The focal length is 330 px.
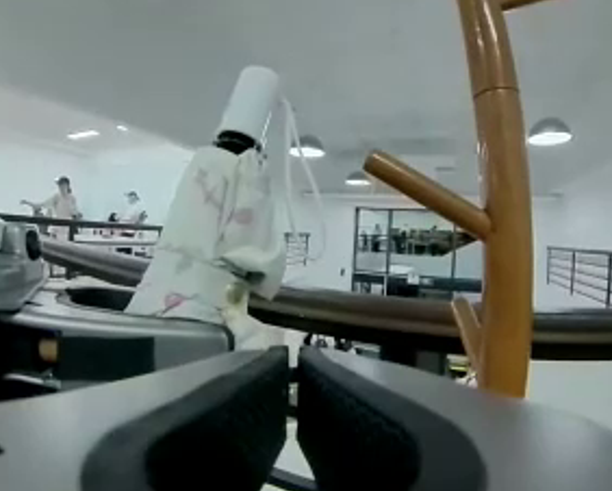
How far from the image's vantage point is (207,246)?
16.5 cm

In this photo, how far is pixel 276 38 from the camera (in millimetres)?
3321

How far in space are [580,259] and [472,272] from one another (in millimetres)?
2331

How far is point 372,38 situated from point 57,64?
4352mm

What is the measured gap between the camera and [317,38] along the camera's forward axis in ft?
10.843

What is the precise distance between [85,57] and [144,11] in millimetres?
1385

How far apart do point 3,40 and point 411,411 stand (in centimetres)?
562.5

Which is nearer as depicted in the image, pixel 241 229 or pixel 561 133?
pixel 241 229

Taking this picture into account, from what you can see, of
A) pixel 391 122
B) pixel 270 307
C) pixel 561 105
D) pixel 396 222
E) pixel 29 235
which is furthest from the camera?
pixel 396 222

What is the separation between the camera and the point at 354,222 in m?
7.504

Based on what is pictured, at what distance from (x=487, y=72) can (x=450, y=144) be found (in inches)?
254.14

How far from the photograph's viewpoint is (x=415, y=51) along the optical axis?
343.7 cm

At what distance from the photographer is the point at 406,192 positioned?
7.85 inches

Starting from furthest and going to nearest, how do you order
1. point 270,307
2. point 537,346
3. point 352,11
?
point 352,11 → point 270,307 → point 537,346

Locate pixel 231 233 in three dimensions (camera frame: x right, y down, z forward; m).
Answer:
(-0.039, -0.006, 0.171)

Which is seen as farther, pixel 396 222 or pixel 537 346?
pixel 396 222

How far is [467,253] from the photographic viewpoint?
6879 mm

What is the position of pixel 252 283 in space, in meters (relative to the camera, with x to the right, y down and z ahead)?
(-0.029, 0.021, 0.181)

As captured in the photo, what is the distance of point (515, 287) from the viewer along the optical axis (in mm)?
184

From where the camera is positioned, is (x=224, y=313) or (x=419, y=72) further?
(x=419, y=72)

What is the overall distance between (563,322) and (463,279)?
7.122m

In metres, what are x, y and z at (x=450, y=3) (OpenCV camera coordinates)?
(1.508, -2.388, 2.619)

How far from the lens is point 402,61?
367.5cm
